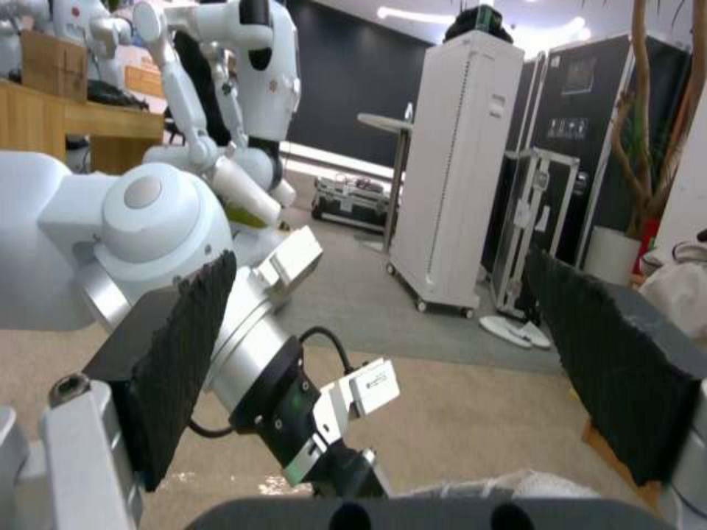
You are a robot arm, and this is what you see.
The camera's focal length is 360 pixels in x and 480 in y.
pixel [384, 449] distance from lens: 961 mm
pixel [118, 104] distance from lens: 1678 mm
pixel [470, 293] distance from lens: 1916 mm
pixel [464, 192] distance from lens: 1792 mm
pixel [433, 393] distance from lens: 1240 mm
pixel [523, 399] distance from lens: 1341 mm
